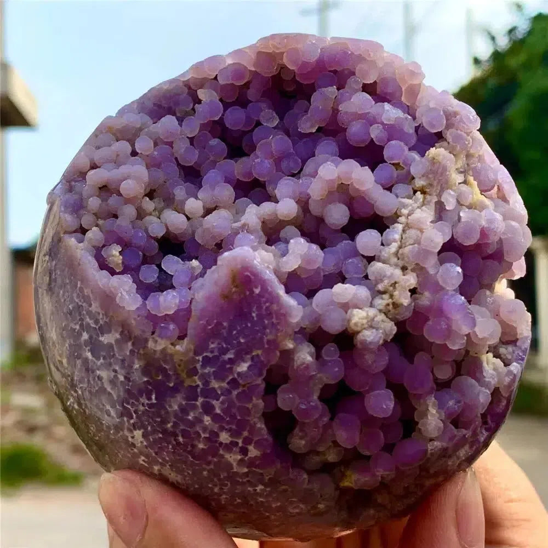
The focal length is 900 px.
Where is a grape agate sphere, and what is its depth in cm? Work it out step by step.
Pixel: (288, 287)
Edge pixels: (46, 360), (526, 214)
Size in the image = √((526 - 46)² + (360 - 214)²) = 502 px
Physical size ≈ 9.3 cm
Depth = focal length · physical size / size in the image = 900 · 9.3 / 502 = 16.7 cm
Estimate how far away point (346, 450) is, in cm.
16.7
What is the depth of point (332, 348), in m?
0.158
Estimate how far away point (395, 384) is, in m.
0.165
